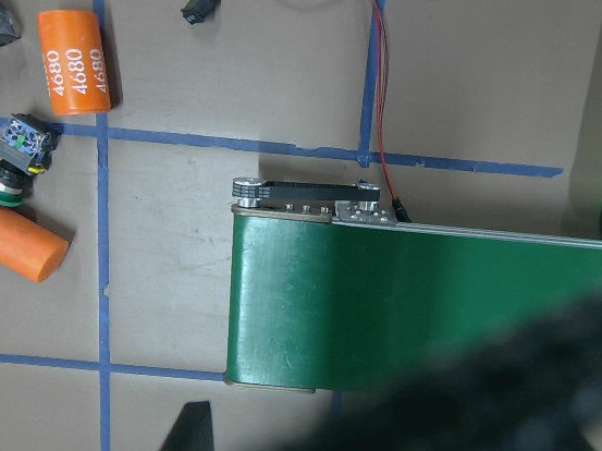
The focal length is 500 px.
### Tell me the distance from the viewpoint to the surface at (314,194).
0.419 meters or so.

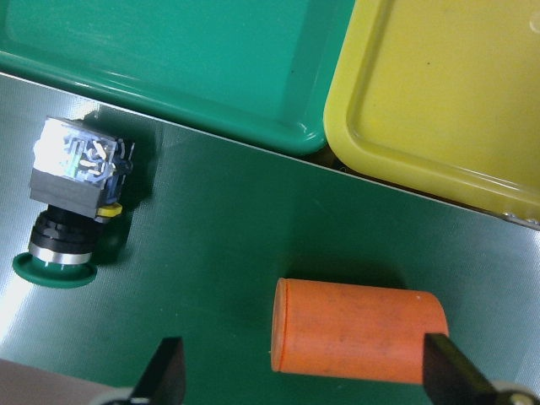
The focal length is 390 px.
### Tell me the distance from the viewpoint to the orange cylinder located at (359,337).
0.179 meters or so.

